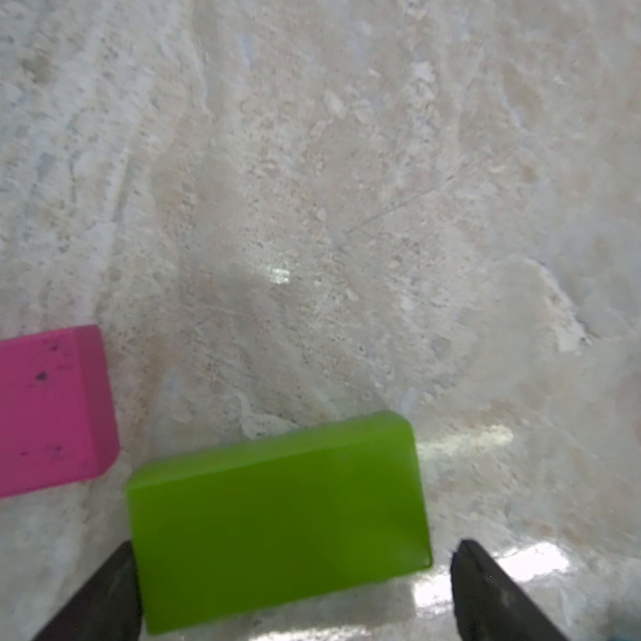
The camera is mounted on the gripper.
Q1. Determine, in the wrist camera frame, whether the TCP must shift up or down to point straight at the green brick at column 265, row 523.
A1. up

Q2. The green brick at column 265, row 523 sideways from the fingers: how far?
A2. left: 0.008 m

